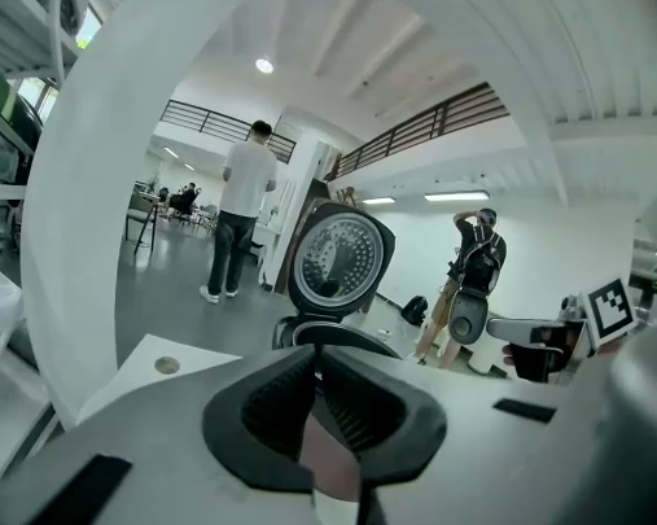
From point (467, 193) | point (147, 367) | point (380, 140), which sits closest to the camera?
point (147, 367)

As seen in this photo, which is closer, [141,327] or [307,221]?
[307,221]

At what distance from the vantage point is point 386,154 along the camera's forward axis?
3599 millimetres

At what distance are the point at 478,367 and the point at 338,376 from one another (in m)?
2.844

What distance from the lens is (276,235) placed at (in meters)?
2.495

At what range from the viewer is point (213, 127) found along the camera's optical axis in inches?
169.12

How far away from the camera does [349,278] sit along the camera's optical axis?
0.485m

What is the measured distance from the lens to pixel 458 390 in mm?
58

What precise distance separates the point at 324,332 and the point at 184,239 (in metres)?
3.920

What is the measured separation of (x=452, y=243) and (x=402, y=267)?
1.137 m

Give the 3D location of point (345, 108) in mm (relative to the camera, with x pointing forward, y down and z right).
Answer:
(5046, -4760, 591)

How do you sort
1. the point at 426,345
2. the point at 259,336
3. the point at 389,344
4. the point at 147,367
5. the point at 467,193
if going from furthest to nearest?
the point at 467,193 → the point at 389,344 → the point at 426,345 → the point at 259,336 → the point at 147,367

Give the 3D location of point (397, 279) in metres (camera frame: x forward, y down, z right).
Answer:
(3.995, 0.357, 1.437)

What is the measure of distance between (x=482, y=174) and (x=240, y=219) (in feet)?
10.712

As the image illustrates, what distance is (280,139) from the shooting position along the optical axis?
5186mm

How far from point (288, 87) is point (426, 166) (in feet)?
15.893

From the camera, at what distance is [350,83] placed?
14.169 ft

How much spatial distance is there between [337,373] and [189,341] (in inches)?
59.05

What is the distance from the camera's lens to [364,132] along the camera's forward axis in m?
5.541

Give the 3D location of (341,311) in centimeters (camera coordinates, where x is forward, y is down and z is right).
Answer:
(49.4, 12.6, 3.4)

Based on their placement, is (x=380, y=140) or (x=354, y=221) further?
(x=380, y=140)

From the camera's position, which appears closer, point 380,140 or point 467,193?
point 467,193

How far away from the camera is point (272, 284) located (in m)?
2.421
